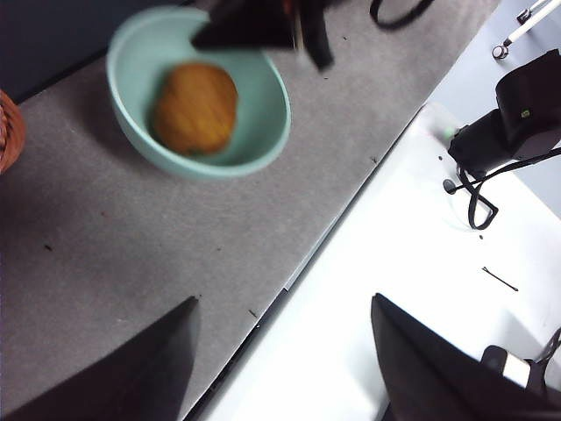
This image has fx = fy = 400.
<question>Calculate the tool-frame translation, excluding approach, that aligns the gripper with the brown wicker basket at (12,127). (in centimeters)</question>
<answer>left by 16, up by 3</answer>
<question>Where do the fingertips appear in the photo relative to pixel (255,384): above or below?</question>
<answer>above</answer>
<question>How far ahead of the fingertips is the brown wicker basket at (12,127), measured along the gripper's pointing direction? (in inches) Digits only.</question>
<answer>5</answer>
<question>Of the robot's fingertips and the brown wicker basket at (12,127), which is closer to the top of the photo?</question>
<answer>the brown wicker basket at (12,127)</answer>
